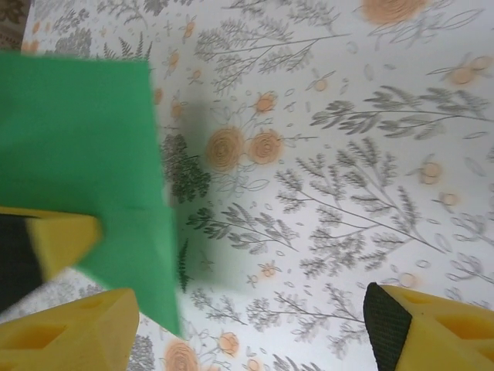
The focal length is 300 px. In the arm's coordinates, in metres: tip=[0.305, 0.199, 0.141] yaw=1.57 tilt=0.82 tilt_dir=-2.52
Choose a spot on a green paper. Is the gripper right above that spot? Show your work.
Green paper: pixel (79, 151)
Where the gripper would land: (353, 268)
Offset right in the picture ≈ -0.134 m
Offset up in the picture ≈ 0.076 m
Picture right, in the arm's axes = (cos(yaw), sin(yaw)) = (cos(1.57), sin(1.57)) = (0.001, 1.000)
Picture up, in the arm's axes = (-sin(yaw), cos(yaw)) = (-1.000, 0.001)
Move = offset right * picture right + offset up * picture up = -0.134 * (0.001, 1.000) + 0.076 * (-1.000, 0.001) = (-0.076, -0.134) m
Target = tip + move = (0.305, 0.199) + (-0.076, -0.134) = (0.229, 0.065) m
Distance to move = sqrt((-0.076)^2 + (-0.134)^2) = 0.154 m
Lined up (within 0.02 m)? 0.154 >= 0.02, so no
